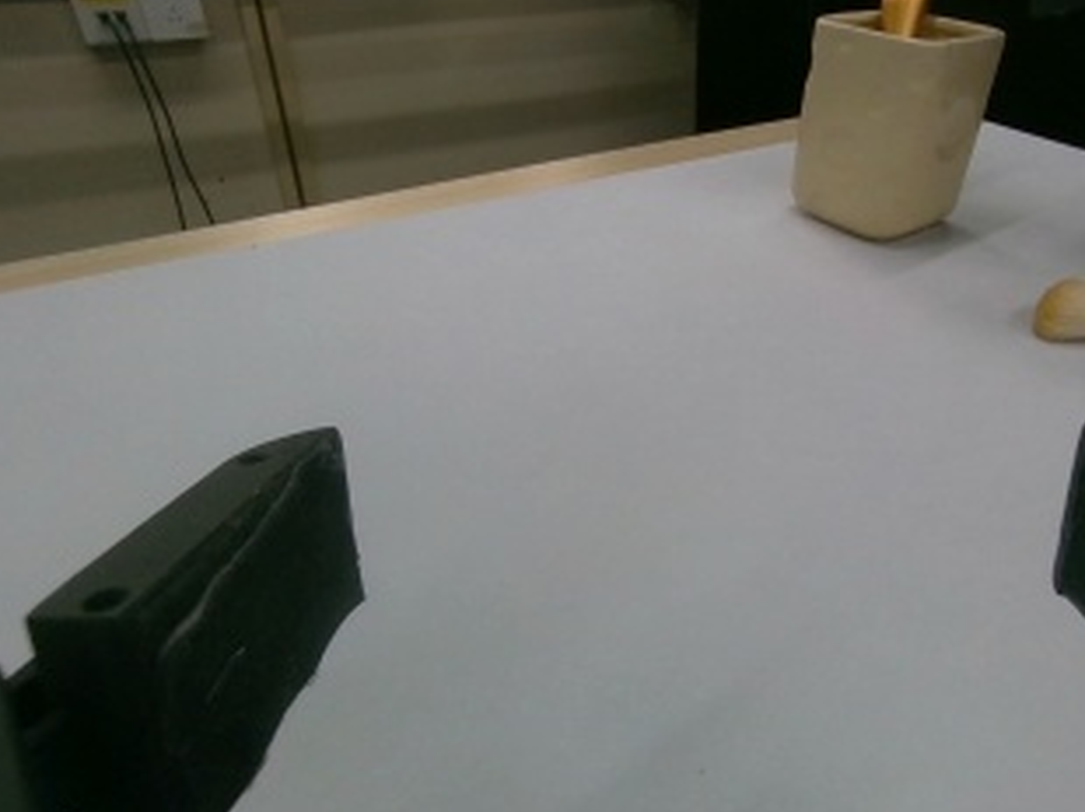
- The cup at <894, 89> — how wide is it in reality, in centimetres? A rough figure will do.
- 10 cm.
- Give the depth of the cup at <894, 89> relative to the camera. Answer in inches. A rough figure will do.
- 15 in.
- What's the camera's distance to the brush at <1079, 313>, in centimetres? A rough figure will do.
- 35 cm.
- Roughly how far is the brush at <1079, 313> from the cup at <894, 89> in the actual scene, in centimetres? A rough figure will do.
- 15 cm.
